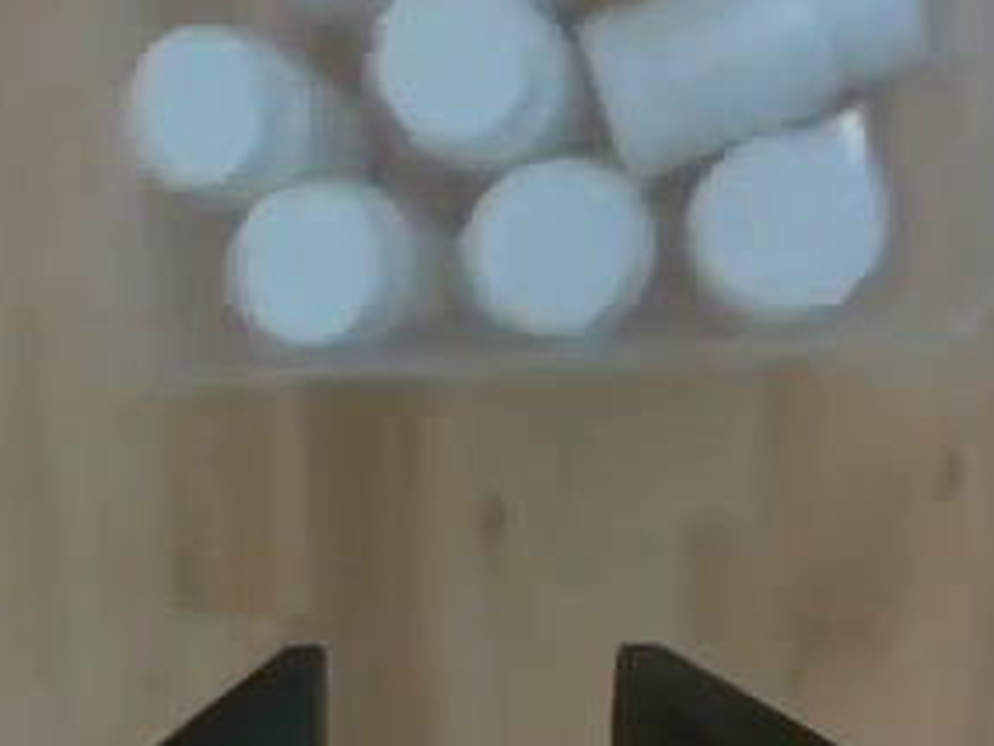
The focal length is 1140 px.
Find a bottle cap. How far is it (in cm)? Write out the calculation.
Position in the image: (327, 253)
Edges: (325, 183), (325, 344)
Apparent span = 344 - 183 = 161 px
Actual span: about 3.6 cm
Depth = focal length * actual span / apparent span = 1140 * 3.6 / 161 = 25.5 cm
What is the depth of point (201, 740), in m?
0.083
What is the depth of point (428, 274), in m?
0.290
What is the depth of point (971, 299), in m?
0.285
